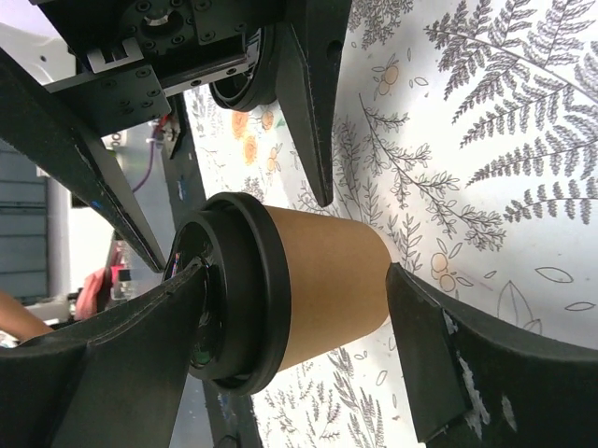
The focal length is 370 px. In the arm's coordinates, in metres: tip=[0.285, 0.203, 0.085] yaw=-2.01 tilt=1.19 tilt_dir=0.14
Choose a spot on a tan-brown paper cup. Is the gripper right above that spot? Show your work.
Tan-brown paper cup: pixel (327, 280)
Spot straight below the gripper: (295, 275)
Offset right in the image: about 0.003 m
Offset up in the image: about -0.003 m
Image right, in the arm's axes = (cos(yaw), sin(yaw)) = (cos(-2.01), sin(-2.01)) = (-0.425, -0.905)
Image up, in the arm's axes = (-sin(yaw), cos(yaw)) = (0.905, -0.425)
Move = offset right * image right + offset up * image up = 0.003 * (-0.425, -0.905) + (-0.003) * (0.905, -0.425) = (-0.004, -0.001) m
Target = tip + move = (0.285, 0.203) + (-0.004, -0.001) = (0.281, 0.202) m
Distance to move = sqrt((-0.004)^2 + (-0.001)^2) = 0.004 m
Lined up (within 0.02 m)? 0.004 < 0.02, so yes
